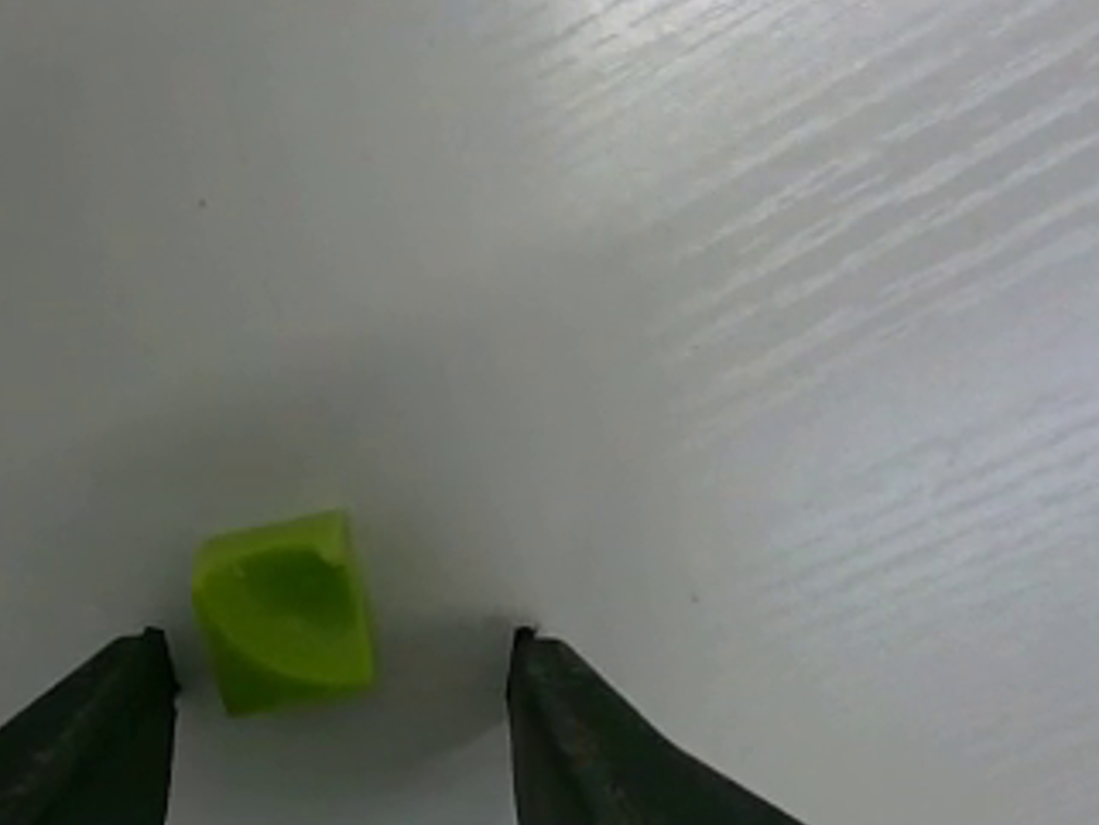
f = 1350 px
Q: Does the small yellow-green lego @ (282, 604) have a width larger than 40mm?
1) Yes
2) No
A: 2) No
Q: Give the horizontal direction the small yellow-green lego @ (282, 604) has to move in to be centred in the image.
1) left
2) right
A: 2) right
